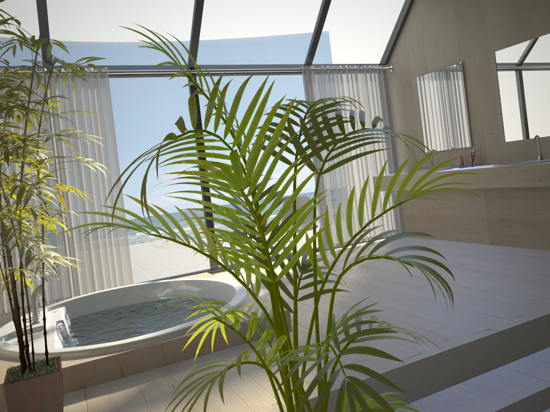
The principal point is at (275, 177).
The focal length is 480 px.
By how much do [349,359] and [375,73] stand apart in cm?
416

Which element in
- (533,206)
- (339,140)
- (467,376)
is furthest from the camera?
(533,206)

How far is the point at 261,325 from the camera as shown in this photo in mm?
2730

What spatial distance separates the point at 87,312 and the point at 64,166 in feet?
4.32

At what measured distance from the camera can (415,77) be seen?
549 centimetres

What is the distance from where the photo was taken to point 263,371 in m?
2.27

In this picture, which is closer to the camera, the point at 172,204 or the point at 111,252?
the point at 111,252

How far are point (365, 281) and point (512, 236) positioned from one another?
1.64 metres

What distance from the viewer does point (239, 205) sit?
15.5 m

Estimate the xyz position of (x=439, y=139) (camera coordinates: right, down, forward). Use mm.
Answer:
(1812, -422, 5234)

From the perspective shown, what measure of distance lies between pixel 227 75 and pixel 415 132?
90.2 inches

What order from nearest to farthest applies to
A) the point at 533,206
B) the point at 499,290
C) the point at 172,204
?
the point at 499,290
the point at 533,206
the point at 172,204

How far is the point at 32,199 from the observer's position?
4089mm

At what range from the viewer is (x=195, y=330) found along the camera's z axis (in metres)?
2.62

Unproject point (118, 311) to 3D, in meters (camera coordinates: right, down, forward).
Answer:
(-1.20, 1.04, 3.66)

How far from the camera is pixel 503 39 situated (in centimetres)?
442

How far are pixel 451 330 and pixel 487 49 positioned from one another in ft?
10.2

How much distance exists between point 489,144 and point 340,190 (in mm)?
1632

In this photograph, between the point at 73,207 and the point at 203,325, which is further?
the point at 73,207

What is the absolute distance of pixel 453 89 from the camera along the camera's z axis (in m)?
4.98

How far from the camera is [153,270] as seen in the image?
14.7 m

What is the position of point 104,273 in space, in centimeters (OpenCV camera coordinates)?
(-156, 89, 436)

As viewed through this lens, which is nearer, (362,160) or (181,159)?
(362,160)
